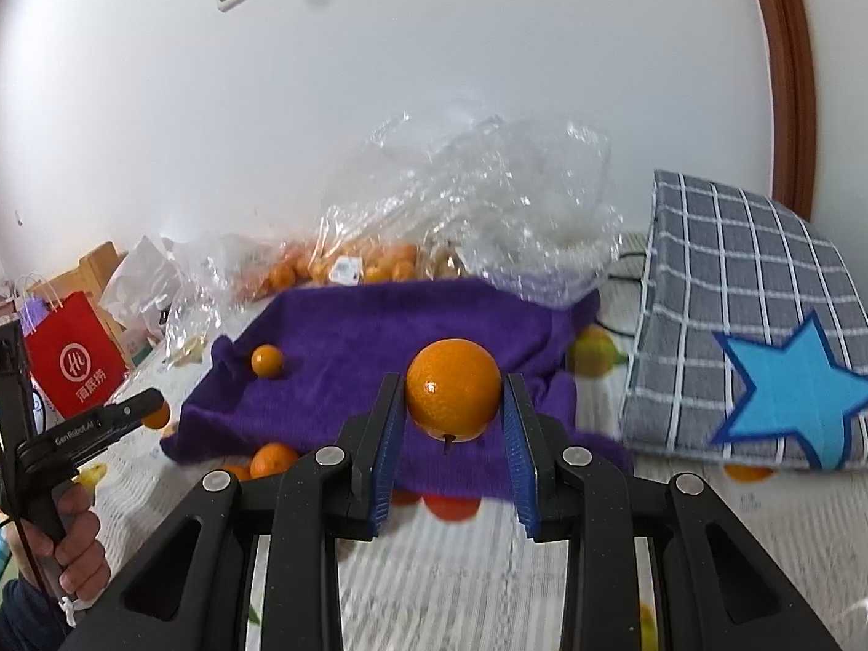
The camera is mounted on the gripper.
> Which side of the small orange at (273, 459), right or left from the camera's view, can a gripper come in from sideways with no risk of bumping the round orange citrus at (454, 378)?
Left
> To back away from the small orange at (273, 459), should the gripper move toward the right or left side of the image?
Right
